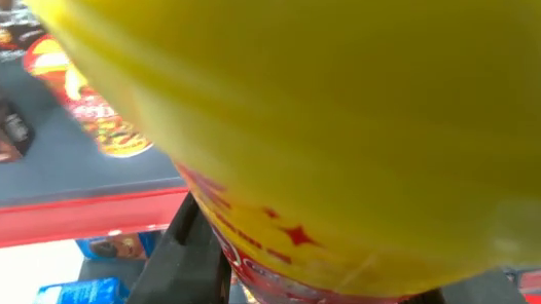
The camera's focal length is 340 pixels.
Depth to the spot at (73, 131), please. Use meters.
~0.364 meters
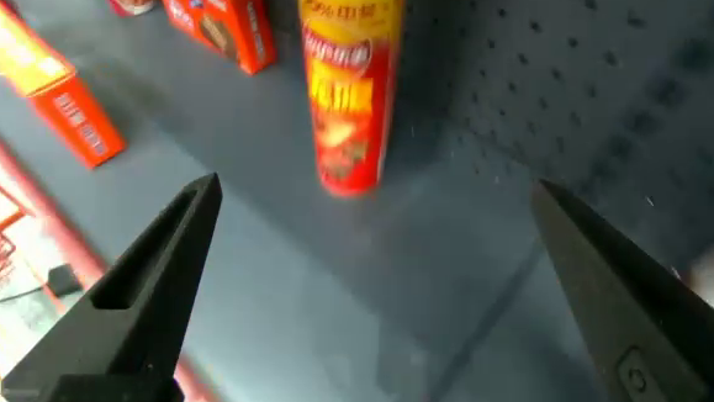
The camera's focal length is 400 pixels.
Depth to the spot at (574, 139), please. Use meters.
~0.329 meters
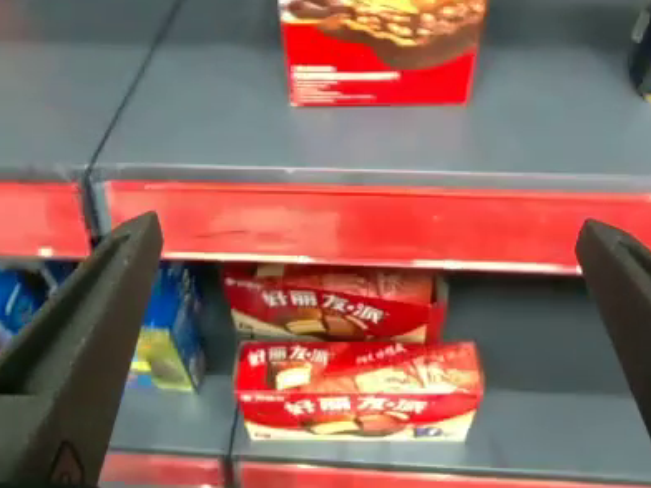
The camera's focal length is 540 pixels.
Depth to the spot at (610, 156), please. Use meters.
~0.270 meters
